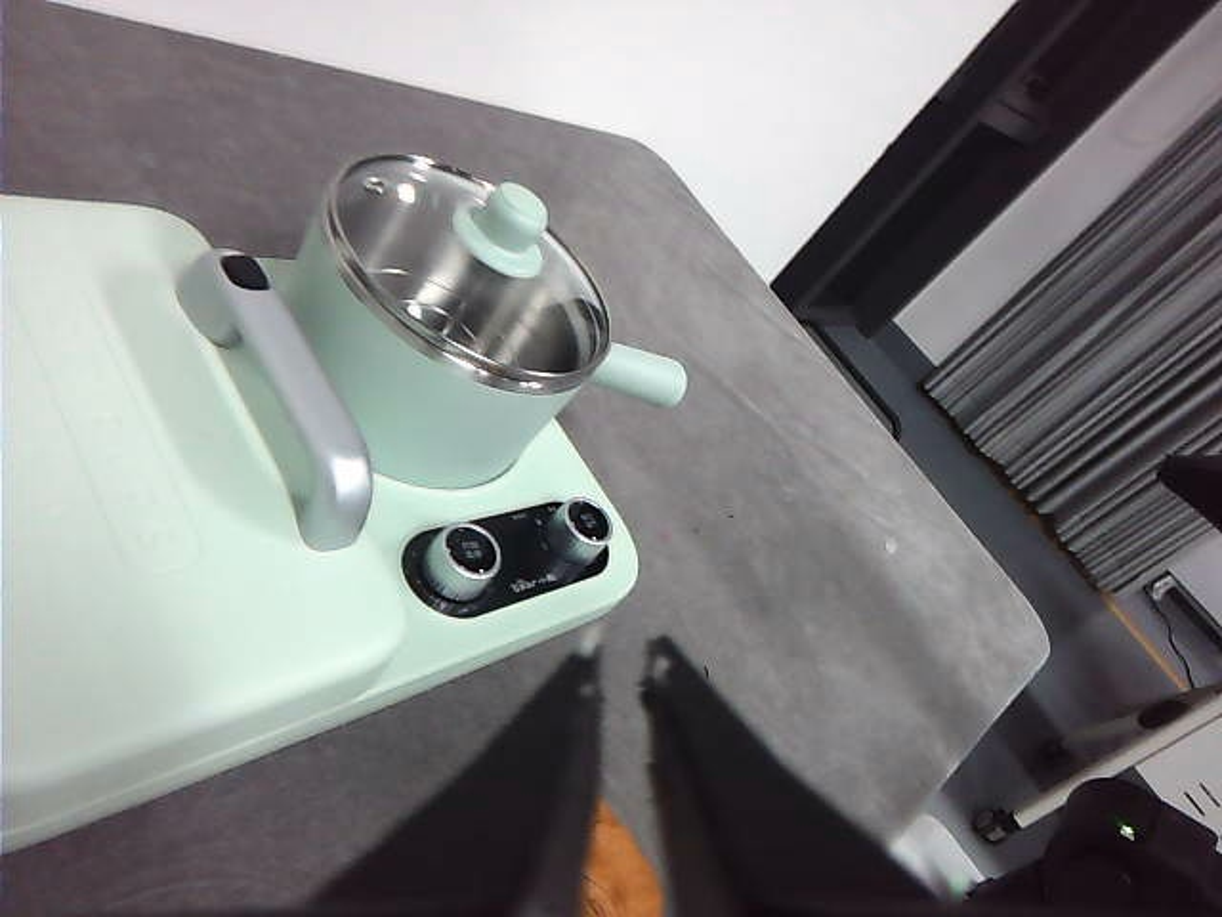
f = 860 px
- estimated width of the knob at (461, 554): 39 mm.
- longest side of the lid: 155 mm.
